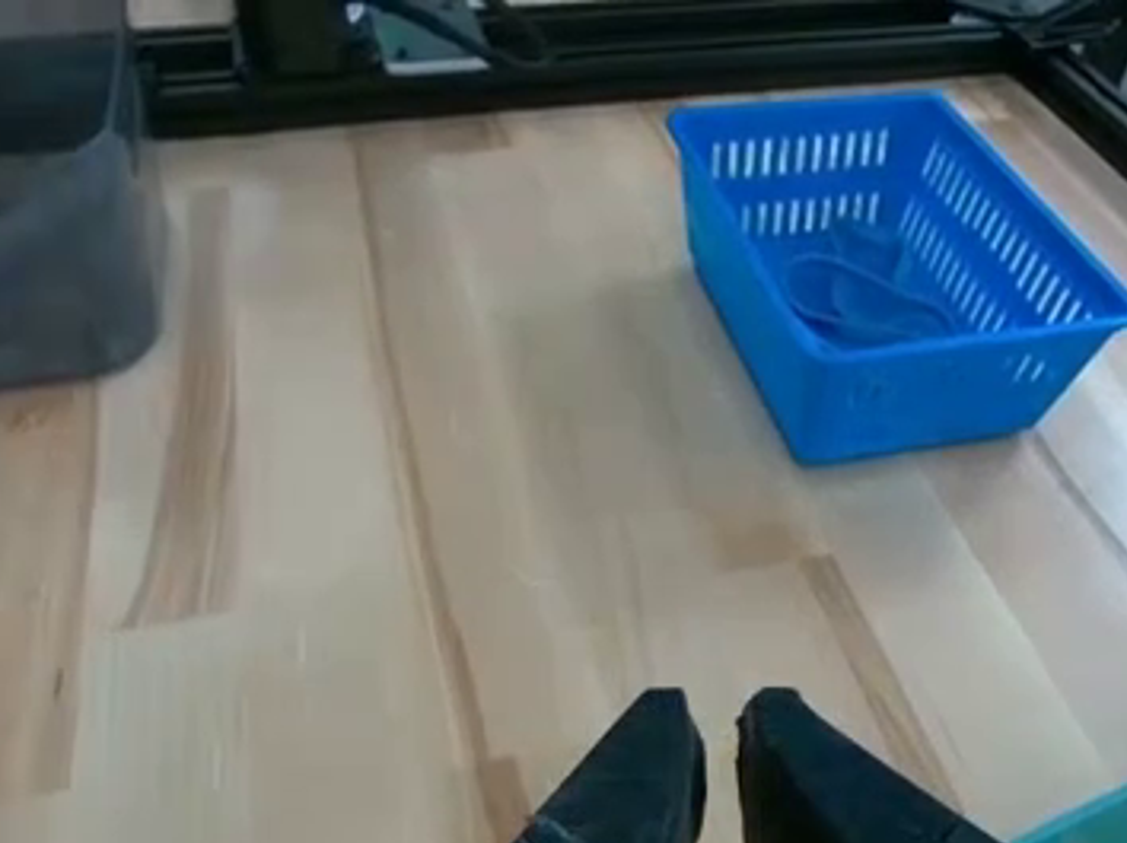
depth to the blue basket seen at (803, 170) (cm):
40.0
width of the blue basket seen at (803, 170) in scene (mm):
120
